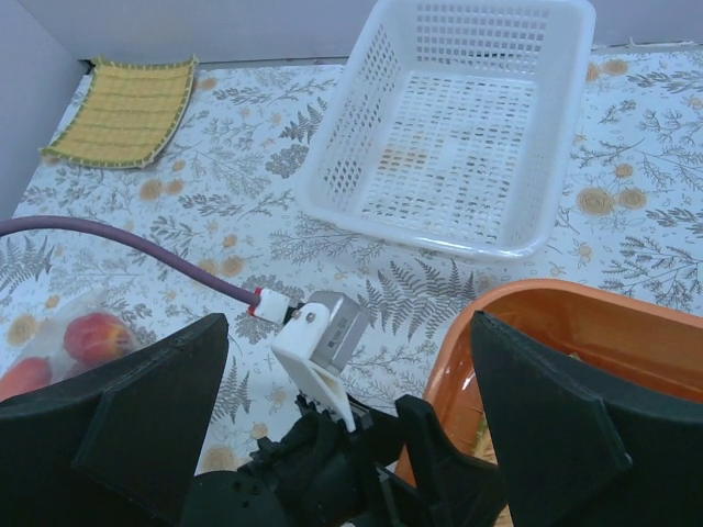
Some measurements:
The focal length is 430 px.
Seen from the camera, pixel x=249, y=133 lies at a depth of 65.5cm.
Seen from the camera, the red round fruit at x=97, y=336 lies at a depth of 51.0cm.
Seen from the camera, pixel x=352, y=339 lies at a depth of 24.5cm.
